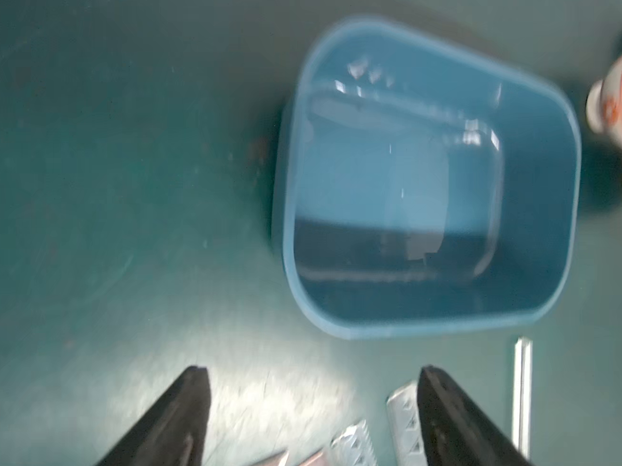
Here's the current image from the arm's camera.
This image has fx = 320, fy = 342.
From the viewpoint of this shot, is the spot at <447, 350> under 20 cm away? Answer in JSON.
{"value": false}
Depth ordering question: the spot at <245, 461> in front of the spot at <531, 61> relative to the camera? Answer in JSON.
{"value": true}
Distance of the spot at <303, 395> from the lens? In centimetres, please. Answer in JSON.
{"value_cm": 24.8}
Is the spot at <519, 26> nearer than 60 cm to the camera or not? Answer in JSON.
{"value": true}
Report the depth value at the spot at <446, 204>. In centimetres, please. Answer in JSON.
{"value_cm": 27.8}
Does the gap between the lens and the spot at <273, 190> exceed 50 cm? Answer in JSON.
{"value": false}
